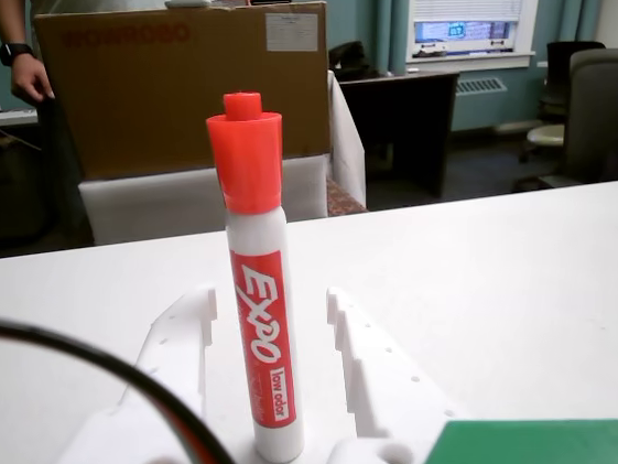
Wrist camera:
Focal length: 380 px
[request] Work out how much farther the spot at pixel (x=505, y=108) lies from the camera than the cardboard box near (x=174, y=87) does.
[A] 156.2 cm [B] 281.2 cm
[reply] [B] 281.2 cm
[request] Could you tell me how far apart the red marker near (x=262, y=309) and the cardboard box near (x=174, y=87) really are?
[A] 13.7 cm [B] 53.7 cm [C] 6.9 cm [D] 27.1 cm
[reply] [B] 53.7 cm
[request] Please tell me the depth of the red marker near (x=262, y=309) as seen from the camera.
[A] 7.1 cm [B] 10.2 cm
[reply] [B] 10.2 cm
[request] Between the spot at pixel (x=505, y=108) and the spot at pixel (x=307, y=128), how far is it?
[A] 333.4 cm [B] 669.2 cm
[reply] [A] 333.4 cm
